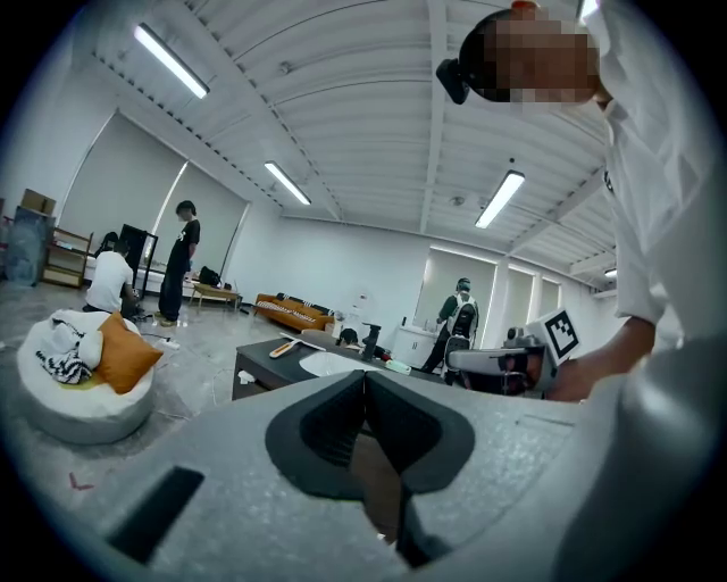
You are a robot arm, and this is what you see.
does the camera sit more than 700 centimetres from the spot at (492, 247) No
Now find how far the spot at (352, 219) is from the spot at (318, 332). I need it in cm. 263.5
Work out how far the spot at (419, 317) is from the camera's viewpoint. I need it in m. 3.341
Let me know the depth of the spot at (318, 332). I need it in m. 2.454
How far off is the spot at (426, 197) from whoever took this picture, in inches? 90.5
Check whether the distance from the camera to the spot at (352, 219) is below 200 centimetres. No
